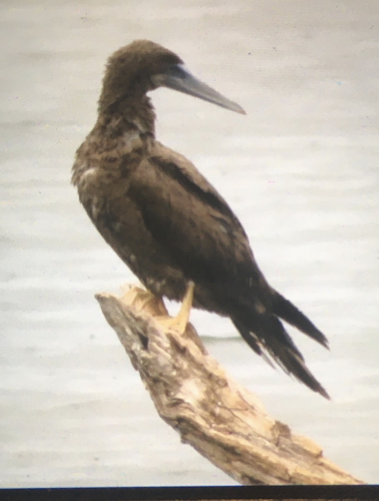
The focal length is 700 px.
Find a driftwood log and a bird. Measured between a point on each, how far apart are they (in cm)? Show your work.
Driftwood log: at (212, 401), depth ≈ 80.6 cm
Bird: at (177, 212), depth ≈ 80.0 cm
Gap in the image plane ≈ 22.2 cm
Depth gap = 80.6 - 80.0 = 0.6 cm
Straight-line distance = √(gap in the image plane² + depth gap²) = √(22.2² + 0.6²) = 22.2 cm
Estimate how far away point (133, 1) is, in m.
0.842
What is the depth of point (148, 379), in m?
0.823
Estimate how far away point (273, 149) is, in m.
0.838
